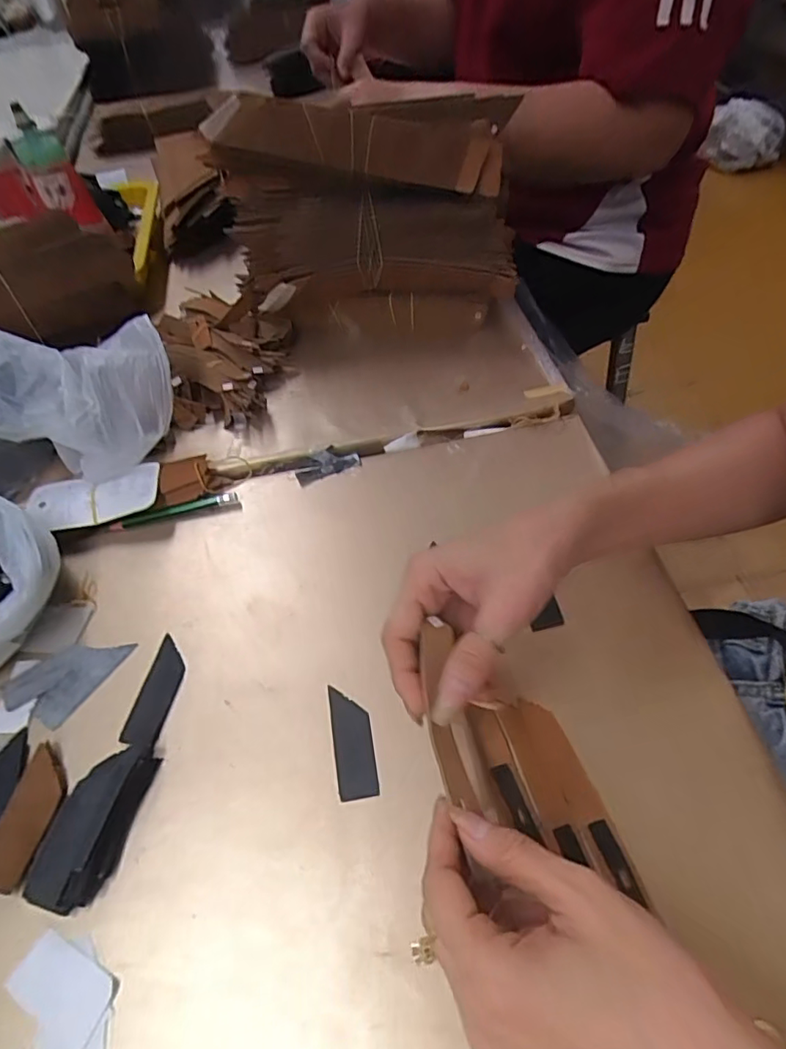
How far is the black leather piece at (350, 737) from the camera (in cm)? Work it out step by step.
Opposite edges: (333, 687), (348, 803)
True span across the view ~ 6.9 cm
Span in pixels = sqrt((348 - 333)**2 + (803 - 687)**2) = 117 px
Focal length ~ 550 px
Depth = focal length * true span / span in pixels = 550 * 6.9 / 117 = 32.4 cm
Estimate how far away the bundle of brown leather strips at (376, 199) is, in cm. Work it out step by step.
Opposite edges: (211, 162), (501, 162)
True span across the view ~ 27.4 cm
Span in pixels = 501 - 211 = 290 px
Depth = focal length * true span / span in pixels = 550 * 27.4 / 290 = 52.0 cm
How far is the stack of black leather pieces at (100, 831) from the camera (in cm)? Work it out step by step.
Opposite edges: (135, 748), (52, 913)
True span across the view ~ 9.9 cm
Span in pixels = sqrt((135 - 52)**2 + (913 - 748)**2) = 185 px
Depth = focal length * true span / span in pixels = 550 * 9.9 / 185 = 29.4 cm
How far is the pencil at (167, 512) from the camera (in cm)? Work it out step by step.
Opposite edges: (108, 526), (241, 503)
True span across the view ~ 10.6 cm
Span in pixels = sqrt((241 - 108)**2 + (526 - 503)**2) = 135 px
Depth = focal length * true span / span in pixels = 550 * 10.6 / 135 = 43.2 cm
